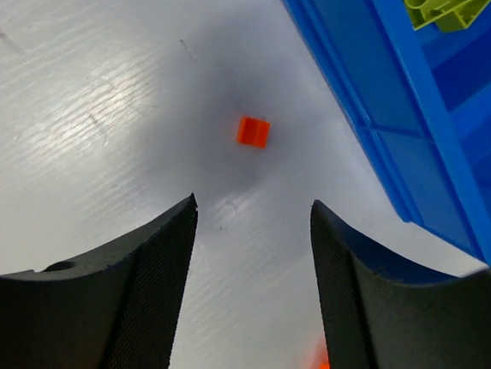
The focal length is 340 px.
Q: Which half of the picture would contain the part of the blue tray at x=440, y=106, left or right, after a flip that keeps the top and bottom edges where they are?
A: Left
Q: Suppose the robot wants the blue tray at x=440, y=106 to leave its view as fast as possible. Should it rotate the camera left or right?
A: Left
